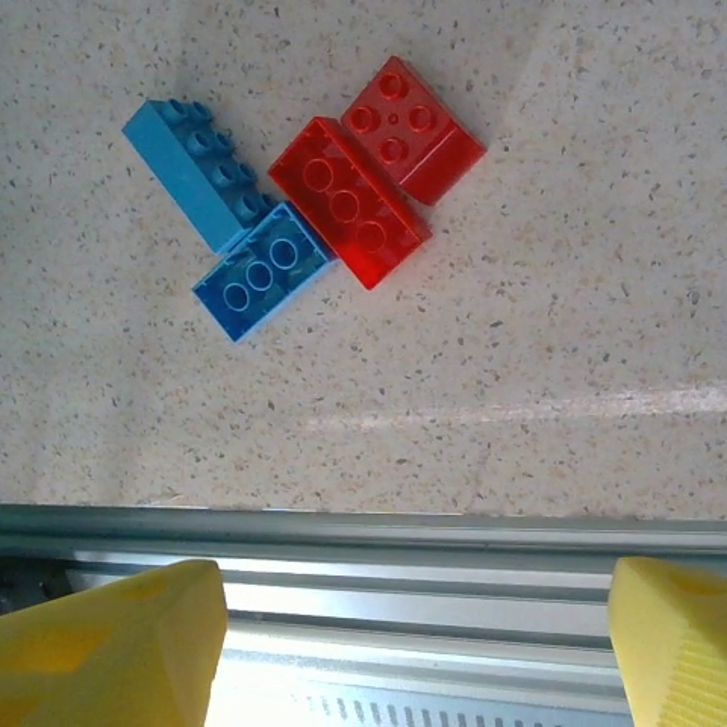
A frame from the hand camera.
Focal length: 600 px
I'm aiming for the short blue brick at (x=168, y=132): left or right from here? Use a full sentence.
With respect to the fingers, the short blue brick at (x=168, y=132) is located on the left.
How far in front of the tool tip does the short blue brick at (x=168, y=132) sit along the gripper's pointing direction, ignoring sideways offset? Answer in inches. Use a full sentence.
Along where the gripper points, the separation between its tips and the short blue brick at (x=168, y=132) is 7.3 inches.
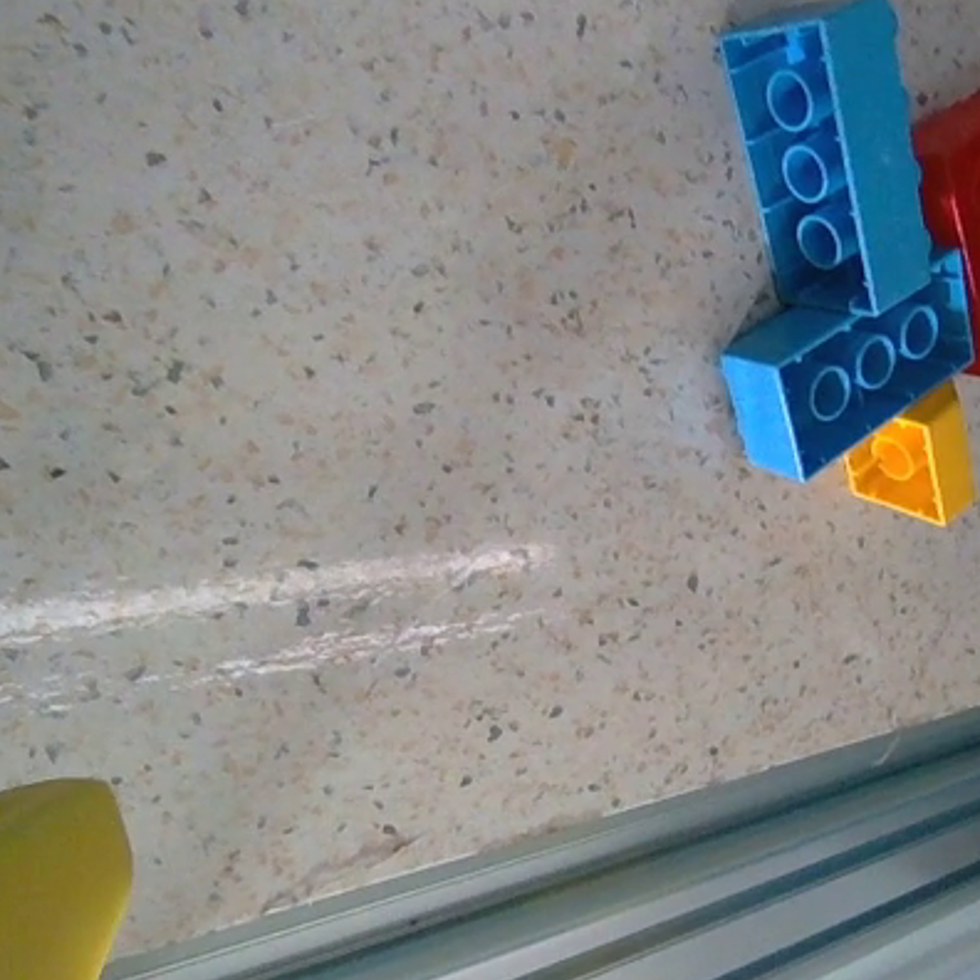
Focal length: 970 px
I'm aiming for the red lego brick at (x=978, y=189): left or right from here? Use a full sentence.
With respect to the fingers, the red lego brick at (x=978, y=189) is located on the right.
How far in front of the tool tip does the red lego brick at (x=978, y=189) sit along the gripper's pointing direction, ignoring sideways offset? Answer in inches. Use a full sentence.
Along where the gripper points, the separation between its tips and the red lego brick at (x=978, y=189) is 6.9 inches.
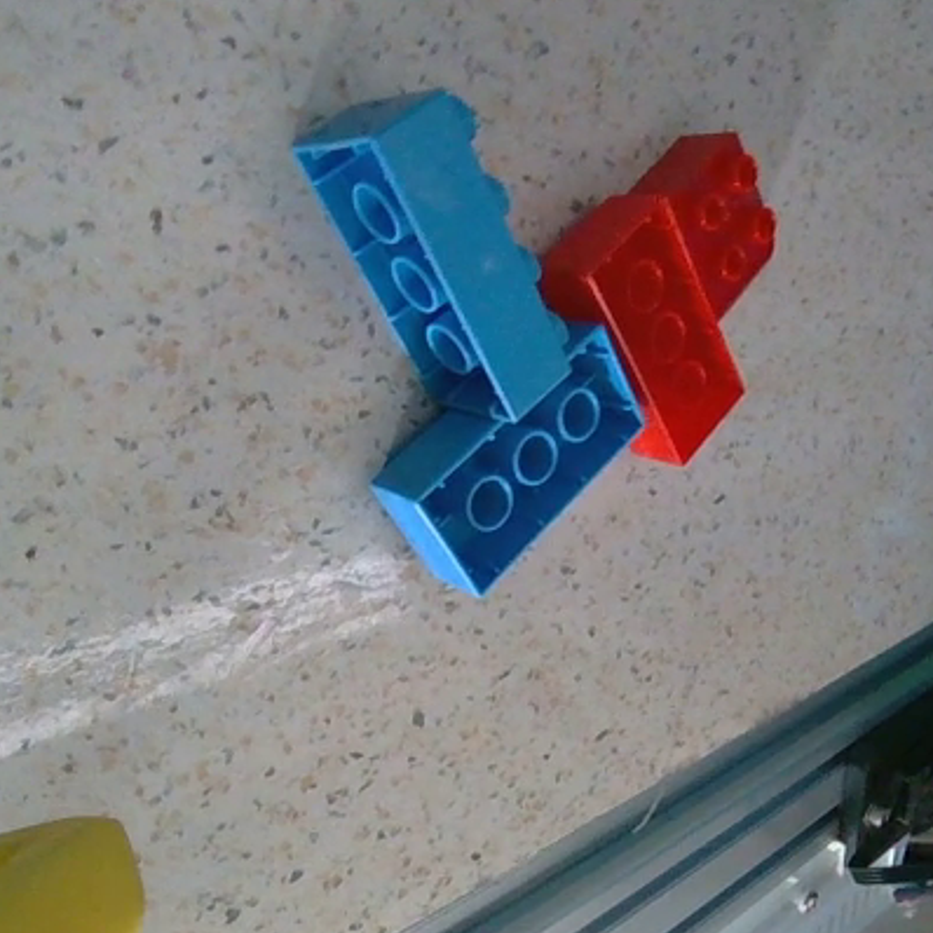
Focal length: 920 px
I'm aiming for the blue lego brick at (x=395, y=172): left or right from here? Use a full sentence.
With respect to the fingers, the blue lego brick at (x=395, y=172) is located on the left.
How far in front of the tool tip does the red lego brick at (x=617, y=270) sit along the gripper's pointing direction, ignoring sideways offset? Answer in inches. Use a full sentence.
Along where the gripper points, the separation between its tips and the red lego brick at (x=617, y=270) is 6.1 inches.
